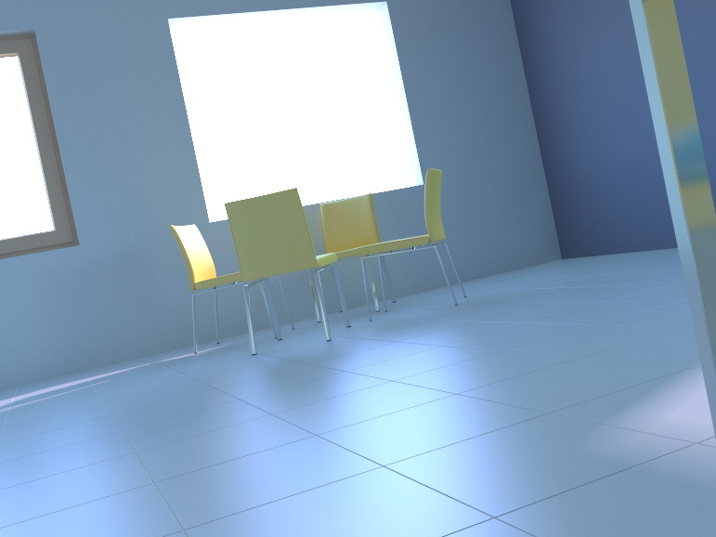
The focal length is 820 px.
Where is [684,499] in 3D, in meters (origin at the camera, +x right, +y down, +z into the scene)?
(0.40, 0.29, 1.01)

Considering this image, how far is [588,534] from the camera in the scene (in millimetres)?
969

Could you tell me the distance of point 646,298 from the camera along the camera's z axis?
2901 millimetres

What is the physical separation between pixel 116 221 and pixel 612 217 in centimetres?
311

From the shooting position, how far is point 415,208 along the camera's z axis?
219 inches

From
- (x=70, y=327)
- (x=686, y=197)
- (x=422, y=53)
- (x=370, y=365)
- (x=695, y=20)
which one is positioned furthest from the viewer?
(x=422, y=53)

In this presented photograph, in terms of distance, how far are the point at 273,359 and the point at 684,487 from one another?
2.51m

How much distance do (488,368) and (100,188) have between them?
3.32 metres

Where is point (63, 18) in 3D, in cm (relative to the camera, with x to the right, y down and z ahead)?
(-171, -146, 482)

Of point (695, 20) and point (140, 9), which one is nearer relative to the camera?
point (695, 20)

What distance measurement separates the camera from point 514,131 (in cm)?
585

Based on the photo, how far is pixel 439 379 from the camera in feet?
7.13

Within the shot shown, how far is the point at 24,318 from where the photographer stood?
468 centimetres

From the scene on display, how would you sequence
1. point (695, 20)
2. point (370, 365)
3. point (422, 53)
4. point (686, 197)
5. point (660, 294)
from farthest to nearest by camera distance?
point (422, 53) → point (695, 20) → point (660, 294) → point (370, 365) → point (686, 197)

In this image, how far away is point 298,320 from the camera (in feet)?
17.2

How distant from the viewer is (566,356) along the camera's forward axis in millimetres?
2126

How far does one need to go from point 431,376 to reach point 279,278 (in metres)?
2.54

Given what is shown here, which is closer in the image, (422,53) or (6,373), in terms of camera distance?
(6,373)

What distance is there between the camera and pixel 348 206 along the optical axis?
5.14 metres

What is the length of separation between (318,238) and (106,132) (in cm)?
143

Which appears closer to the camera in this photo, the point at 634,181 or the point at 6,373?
the point at 6,373

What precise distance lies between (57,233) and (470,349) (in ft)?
10.1

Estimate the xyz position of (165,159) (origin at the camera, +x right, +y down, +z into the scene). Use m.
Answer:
(-1.16, -0.66, 4.99)
